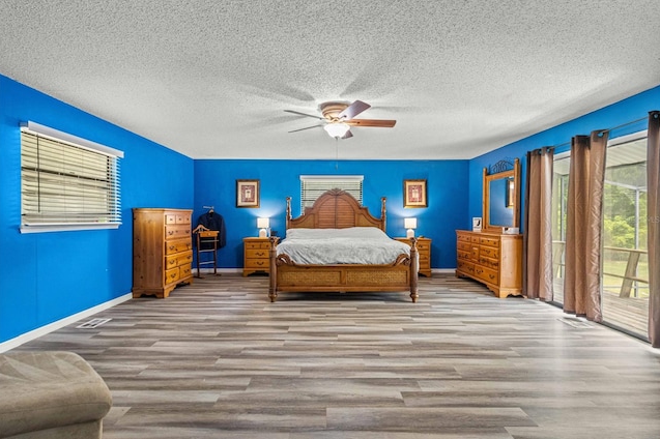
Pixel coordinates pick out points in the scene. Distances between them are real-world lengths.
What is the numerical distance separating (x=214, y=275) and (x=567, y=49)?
672cm

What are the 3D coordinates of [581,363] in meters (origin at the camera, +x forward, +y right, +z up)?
(2.94, 2.13, -1.23)

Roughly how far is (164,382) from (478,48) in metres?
3.42

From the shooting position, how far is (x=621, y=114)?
3.75m

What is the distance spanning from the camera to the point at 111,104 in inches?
153

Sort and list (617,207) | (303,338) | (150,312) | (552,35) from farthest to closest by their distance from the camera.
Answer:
(617,207) → (150,312) → (303,338) → (552,35)

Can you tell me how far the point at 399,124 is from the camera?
4779 mm

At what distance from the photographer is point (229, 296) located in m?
5.38

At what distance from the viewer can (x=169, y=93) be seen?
11.6ft

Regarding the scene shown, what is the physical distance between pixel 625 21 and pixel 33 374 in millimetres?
3780

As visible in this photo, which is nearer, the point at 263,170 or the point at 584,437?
the point at 584,437

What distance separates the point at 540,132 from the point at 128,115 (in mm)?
5748

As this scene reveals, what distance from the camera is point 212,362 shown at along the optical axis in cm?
293

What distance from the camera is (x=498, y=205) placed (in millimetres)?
6384

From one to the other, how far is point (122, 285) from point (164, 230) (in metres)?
0.97

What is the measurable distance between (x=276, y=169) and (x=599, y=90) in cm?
570

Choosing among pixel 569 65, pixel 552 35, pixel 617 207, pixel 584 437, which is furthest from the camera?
pixel 617 207

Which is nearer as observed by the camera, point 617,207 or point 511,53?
point 511,53

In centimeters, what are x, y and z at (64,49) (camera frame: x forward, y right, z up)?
(260, -200, 128)

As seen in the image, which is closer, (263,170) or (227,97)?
(227,97)

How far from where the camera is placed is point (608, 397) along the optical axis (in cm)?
239

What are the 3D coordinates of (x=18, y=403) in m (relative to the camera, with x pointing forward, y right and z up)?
(1.30, -1.17, -0.69)

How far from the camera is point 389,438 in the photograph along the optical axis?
1948mm
